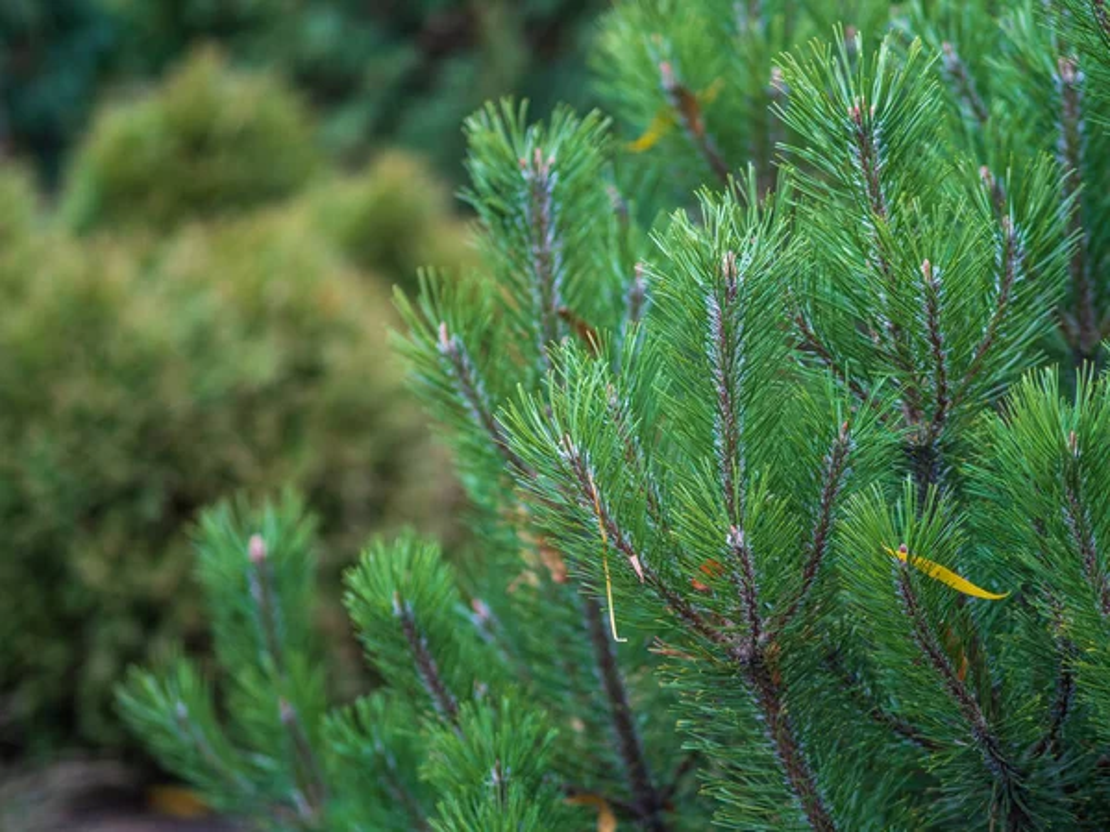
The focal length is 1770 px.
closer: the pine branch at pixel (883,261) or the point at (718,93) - the pine branch at pixel (883,261)
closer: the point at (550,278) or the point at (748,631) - the point at (748,631)
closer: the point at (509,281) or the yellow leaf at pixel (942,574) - the yellow leaf at pixel (942,574)
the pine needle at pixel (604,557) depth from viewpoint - 647 mm
